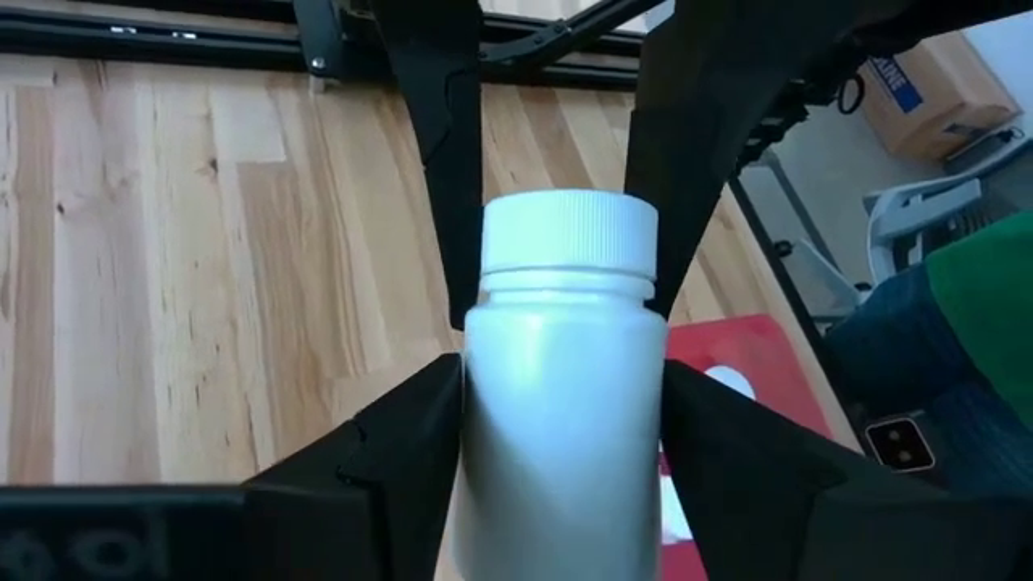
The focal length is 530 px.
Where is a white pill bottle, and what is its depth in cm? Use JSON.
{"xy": [557, 491], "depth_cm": 9.1}
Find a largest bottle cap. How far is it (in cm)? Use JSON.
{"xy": [572, 228], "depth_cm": 9.0}
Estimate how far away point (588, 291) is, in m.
0.090
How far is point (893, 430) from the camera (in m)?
0.460
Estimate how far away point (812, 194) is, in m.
2.416
